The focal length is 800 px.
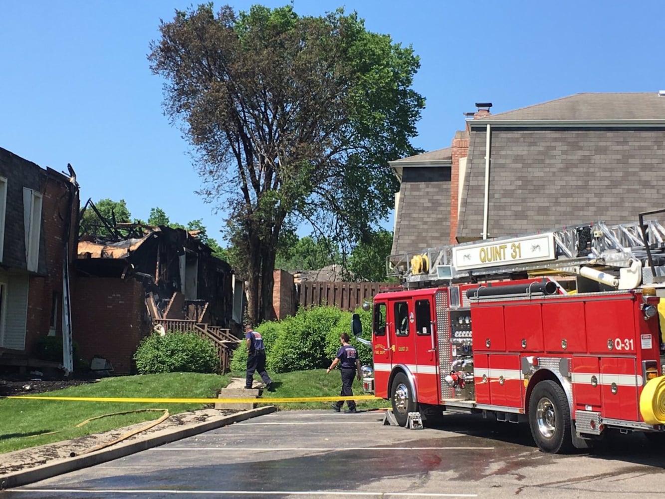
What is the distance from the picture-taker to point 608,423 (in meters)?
9.90

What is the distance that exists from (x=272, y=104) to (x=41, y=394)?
18580mm

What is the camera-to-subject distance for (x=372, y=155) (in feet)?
124

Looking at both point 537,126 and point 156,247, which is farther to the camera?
point 156,247

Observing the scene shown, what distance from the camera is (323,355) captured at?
23.0m

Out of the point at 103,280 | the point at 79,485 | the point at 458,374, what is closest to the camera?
the point at 79,485

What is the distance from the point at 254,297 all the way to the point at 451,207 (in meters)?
12.0

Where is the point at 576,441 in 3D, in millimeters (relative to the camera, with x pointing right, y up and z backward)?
(3203, -2513, -10500)

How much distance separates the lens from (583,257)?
11219 mm

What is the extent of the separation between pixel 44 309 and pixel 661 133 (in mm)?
18281

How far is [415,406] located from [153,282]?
17.6 m

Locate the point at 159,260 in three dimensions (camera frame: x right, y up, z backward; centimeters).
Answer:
(-666, -43, -3094)

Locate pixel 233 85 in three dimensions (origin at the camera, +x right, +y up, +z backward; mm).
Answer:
(-4110, 6840, -33344)

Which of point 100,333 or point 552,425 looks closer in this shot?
point 552,425

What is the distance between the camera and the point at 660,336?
9.54 metres

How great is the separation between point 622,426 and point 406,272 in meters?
6.49

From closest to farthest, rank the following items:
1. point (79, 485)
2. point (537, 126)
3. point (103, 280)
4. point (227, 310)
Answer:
point (79, 485)
point (537, 126)
point (103, 280)
point (227, 310)

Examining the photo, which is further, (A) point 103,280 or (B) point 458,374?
(A) point 103,280

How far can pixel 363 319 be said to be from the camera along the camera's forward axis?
2262 centimetres

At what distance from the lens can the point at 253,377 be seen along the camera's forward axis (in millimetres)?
20500

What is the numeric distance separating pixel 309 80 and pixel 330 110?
1559 mm

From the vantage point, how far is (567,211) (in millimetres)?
20516

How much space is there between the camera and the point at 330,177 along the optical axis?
34938 millimetres
